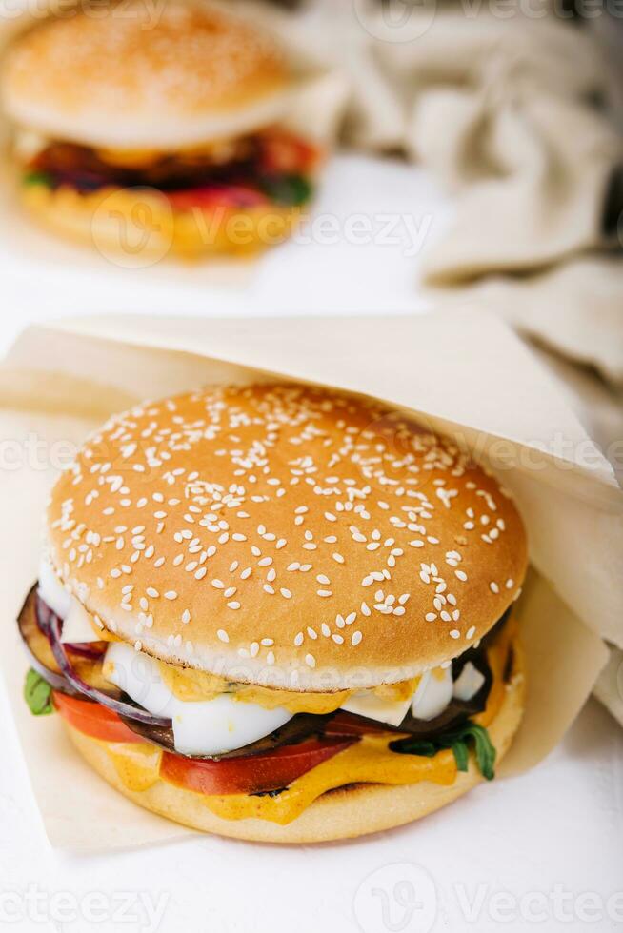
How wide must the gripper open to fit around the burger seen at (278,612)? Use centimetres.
11.1 centimetres
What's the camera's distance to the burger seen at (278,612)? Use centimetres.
32.9 centimetres
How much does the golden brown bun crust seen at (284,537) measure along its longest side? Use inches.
4.3 inches
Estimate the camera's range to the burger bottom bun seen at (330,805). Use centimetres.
34.5 centimetres
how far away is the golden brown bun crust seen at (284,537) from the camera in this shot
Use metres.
0.342 metres
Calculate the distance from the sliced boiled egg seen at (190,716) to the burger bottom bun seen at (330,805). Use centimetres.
3.9 centimetres
